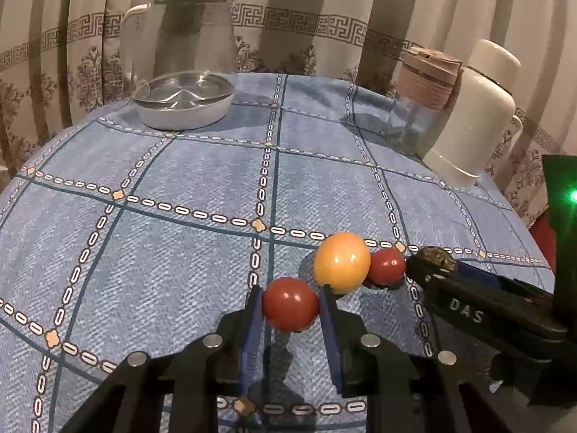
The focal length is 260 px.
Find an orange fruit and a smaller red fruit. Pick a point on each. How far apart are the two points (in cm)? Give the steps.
Orange fruit: pixel (342, 261), depth ≈ 15.6 cm
Smaller red fruit: pixel (386, 265), depth ≈ 17.2 cm
Offset across the image ≈ 3.7 cm
Depth offset = 17.2 - 15.6 = 1.6 cm
Straight-line distance = √(offset across the image² + depth offset²) = √(3.7² + 1.6²) = 4.0 cm
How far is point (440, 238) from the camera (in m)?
0.23
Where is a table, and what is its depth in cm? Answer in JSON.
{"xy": [170, 223], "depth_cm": 18.0}
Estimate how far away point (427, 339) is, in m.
0.16
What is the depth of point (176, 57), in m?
0.29
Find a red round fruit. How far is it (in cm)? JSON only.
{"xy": [290, 304], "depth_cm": 11.1}
